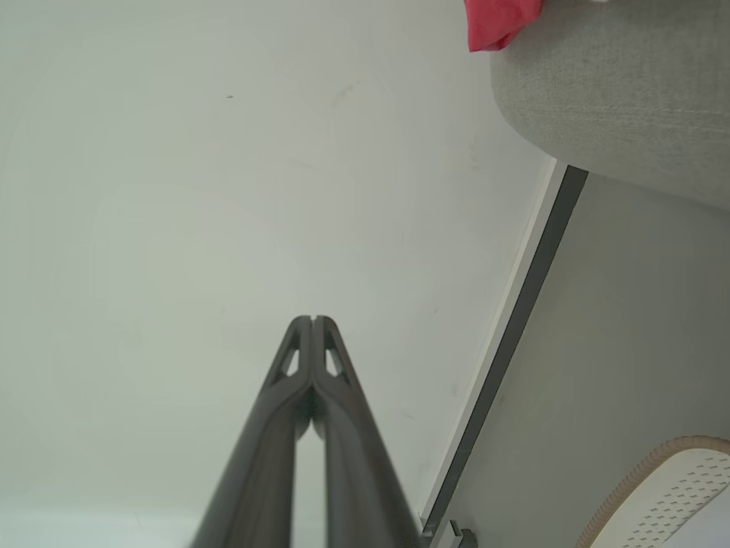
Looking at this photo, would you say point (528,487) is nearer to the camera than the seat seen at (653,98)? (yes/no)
no
